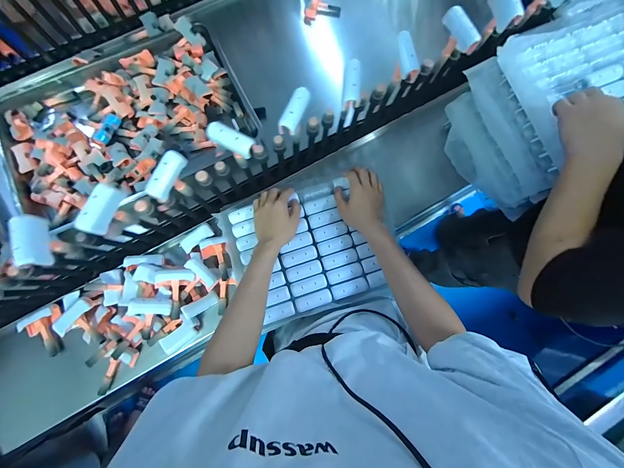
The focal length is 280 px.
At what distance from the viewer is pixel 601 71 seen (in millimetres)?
490

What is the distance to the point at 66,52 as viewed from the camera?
79.1 cm

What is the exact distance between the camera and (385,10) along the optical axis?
115.1cm

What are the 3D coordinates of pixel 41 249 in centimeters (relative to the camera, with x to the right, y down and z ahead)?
(-42.4, 2.5, 43.3)

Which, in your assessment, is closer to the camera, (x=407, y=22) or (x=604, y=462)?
(x=604, y=462)

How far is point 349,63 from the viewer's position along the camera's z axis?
0.471 m

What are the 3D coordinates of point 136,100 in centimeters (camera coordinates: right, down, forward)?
(-46.3, -35.0, 72.8)

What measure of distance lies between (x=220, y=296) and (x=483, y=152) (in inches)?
26.84

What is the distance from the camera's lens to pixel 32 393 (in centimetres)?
89.8

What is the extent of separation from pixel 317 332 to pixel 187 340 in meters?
0.306

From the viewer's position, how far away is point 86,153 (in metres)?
0.690

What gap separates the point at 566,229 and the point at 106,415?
6.604 ft

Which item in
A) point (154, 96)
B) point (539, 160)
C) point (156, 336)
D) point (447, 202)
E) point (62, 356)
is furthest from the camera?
point (447, 202)

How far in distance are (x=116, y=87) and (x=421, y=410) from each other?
0.929m

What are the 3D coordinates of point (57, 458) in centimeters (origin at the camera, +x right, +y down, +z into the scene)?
(-98.1, 86.6, 106.6)

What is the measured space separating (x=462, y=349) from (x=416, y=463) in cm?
22.4

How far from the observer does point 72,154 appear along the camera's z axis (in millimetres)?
701

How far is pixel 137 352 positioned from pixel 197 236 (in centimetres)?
28.9

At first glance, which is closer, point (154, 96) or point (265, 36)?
point (154, 96)

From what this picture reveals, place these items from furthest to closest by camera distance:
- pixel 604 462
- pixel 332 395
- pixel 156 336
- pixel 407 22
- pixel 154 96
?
pixel 407 22 > pixel 154 96 > pixel 156 336 > pixel 332 395 > pixel 604 462

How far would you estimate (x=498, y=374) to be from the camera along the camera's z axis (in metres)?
0.347

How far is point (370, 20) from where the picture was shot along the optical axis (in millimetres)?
1200
